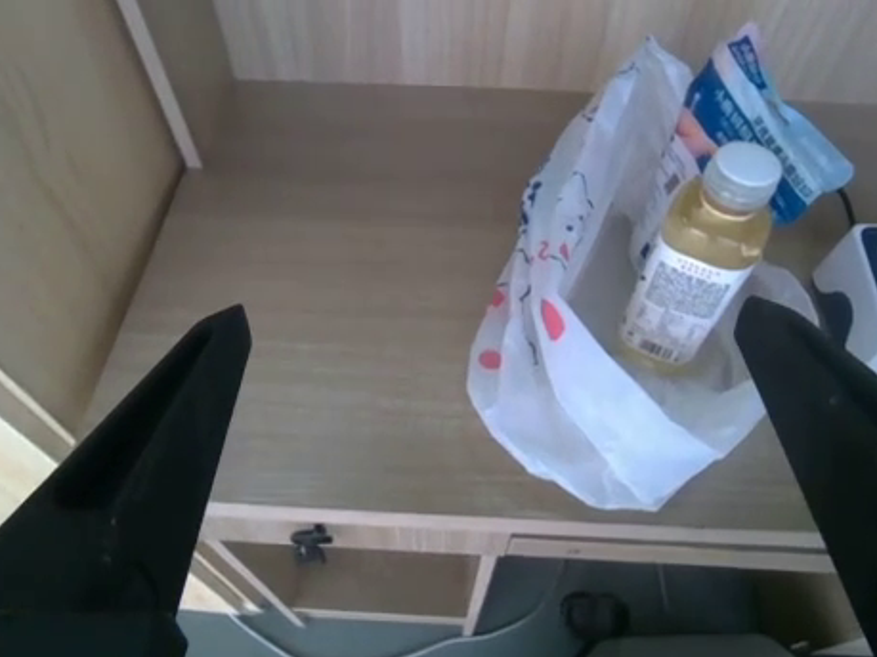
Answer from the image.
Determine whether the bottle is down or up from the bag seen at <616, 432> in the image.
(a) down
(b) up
(b)
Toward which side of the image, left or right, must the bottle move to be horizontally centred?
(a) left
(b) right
(a)
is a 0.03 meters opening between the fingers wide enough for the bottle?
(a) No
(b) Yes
(a)
